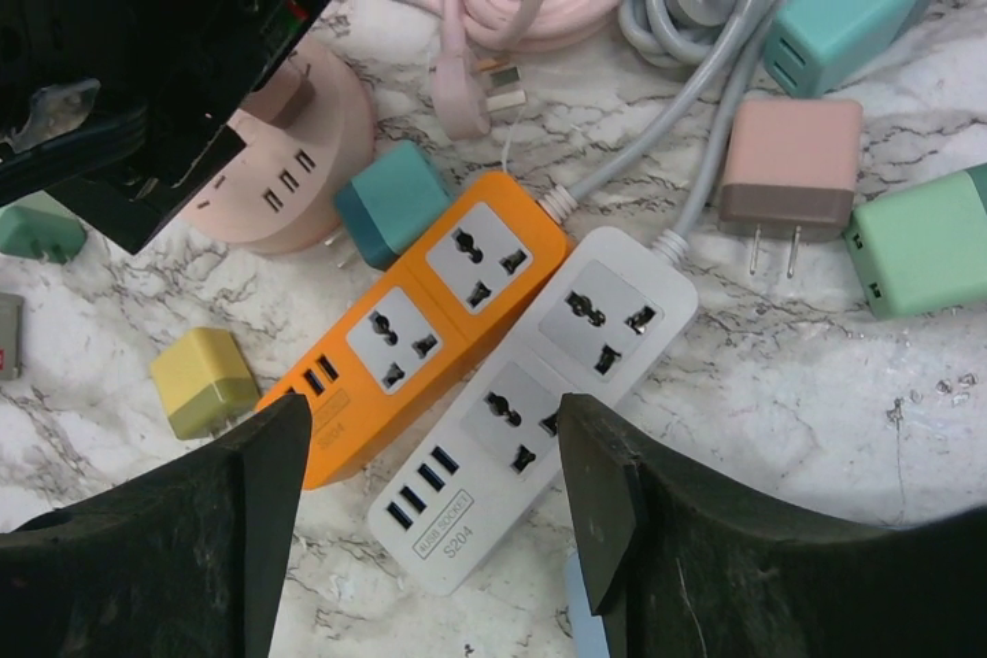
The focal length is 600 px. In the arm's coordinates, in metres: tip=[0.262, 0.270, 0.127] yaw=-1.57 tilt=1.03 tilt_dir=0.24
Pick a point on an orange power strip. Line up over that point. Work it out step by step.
Orange power strip: at (431, 318)
Going straight down, the gripper lands at: (523, 401)
Gap right in the image ≈ -0.037 m
Gap up in the image ≈ 0.034 m
Image right, in the arm's axes = (cos(yaw), sin(yaw)) = (cos(-1.57), sin(-1.57)) = (0.001, -1.000)
Image up, in the arm's axes = (-sin(yaw), cos(yaw)) = (1.000, 0.001)
Move = gap right * image right + gap up * image up = -0.037 * (0.001, -1.000) + 0.034 * (1.000, 0.001) = (0.034, 0.037) m
Goal = tip + move = (0.262, 0.270) + (0.034, 0.037) = (0.296, 0.307) m
Length of the move = sqrt(0.034^2 + 0.037^2) = 0.050 m
Lined up to begin with (within 0.02 m)? 0.050 >= 0.02, so no
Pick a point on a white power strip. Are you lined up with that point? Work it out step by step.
White power strip: at (609, 314)
Going straight down, the gripper lands at: (523, 401)
Gap right in the image ≈ 0.034 m
Gap up in the image ≈ 0.031 m
Image right, in the arm's axes = (cos(yaw), sin(yaw)) = (cos(-1.57), sin(-1.57)) = (0.001, -1.000)
Image up, in the arm's axes = (-sin(yaw), cos(yaw)) = (1.000, 0.001)
Move = gap right * image right + gap up * image up = 0.034 * (0.001, -1.000) + 0.031 * (1.000, 0.001) = (0.031, -0.034) m
Goal = tip + move = (0.262, 0.270) + (0.031, -0.034) = (0.293, 0.236) m
Length of the move = sqrt(0.031^2 + (-0.034)^2) = 0.046 m
Lined up (within 0.02 m)? 0.046 >= 0.02, so no
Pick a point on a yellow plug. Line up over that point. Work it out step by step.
Yellow plug: at (202, 376)
Going straight down, the gripper lands at: (523, 401)
Gap right in the image ≈ -0.161 m
Gap up in the image ≈ 0.012 m
Image right, in the arm's axes = (cos(yaw), sin(yaw)) = (cos(-1.57), sin(-1.57)) = (0.001, -1.000)
Image up, in the arm's axes = (-sin(yaw), cos(yaw)) = (1.000, 0.001)
Move = gap right * image right + gap up * image up = -0.161 * (0.001, -1.000) + 0.012 * (1.000, 0.001) = (0.012, 0.161) m
Goal = tip + move = (0.262, 0.270) + (0.012, 0.161) = (0.274, 0.431) m
Length of the move = sqrt(0.012^2 + 0.161^2) = 0.161 m
Lined up to begin with (within 0.02 m)? 0.161 >= 0.02, so no
